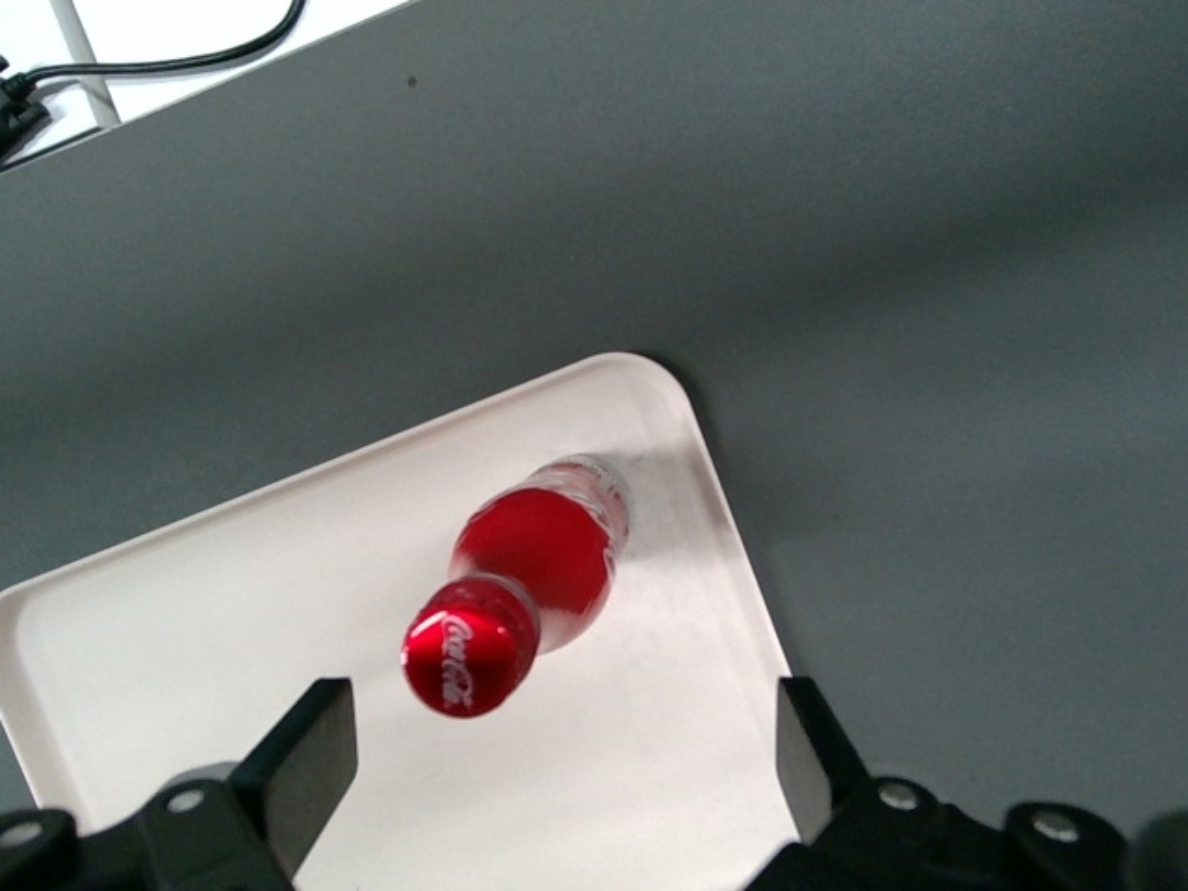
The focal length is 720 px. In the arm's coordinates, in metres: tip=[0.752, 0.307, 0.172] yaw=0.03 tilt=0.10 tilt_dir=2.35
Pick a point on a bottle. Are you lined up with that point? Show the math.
Bottle: pixel (535, 555)
Where the gripper would land: (585, 615)
Gap right in the image ≈ -0.012 m
Gap up in the image ≈ 0.019 m
Image right, in the arm's axes = (cos(yaw), sin(yaw)) = (cos(0.03), sin(0.03)) = (1.000, 0.030)
Image up, in the arm's axes = (-sin(yaw), cos(yaw)) = (-0.030, 1.000)
Move = gap right · image right + gap up · image up = -0.012 · (1.000, 0.030) + 0.019 · (-0.030, 1.000) = (-0.013, 0.019) m
Goal = tip + move = (0.752, 0.307) + (-0.013, 0.019) = (0.739, 0.326) m
Distance to move = √((-0.013)² + 0.019²) = 0.023 m
Lined up (within 0.02 m)? 0.023 ≥ 0.02, so no
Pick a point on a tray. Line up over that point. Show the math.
Tray: pixel (223, 632)
Where the gripper would land: (585, 615)
Gap right in the image ≈ -0.190 m
Gap up in the image ≈ -0.043 m
Image right, in the arm's axes = (cos(yaw), sin(yaw)) = (cos(0.03), sin(0.03)) = (1.000, 0.030)
Image up, in the arm's axes = (-sin(yaw), cos(yaw)) = (-0.030, 1.000)
Move = gap right · image right + gap up · image up = -0.190 · (1.000, 0.030) + (-0.043) · (-0.030, 1.000) = (-0.189, -0.049) m
Goal = tip + move = (0.752, 0.307) + (-0.189, -0.049) = (0.563, 0.258) m
Distance to move = √((-0.189)² + (-0.049)²) = 0.195 m
Already lined up (within 0.02 m)? 0.195 ≥ 0.02, so no
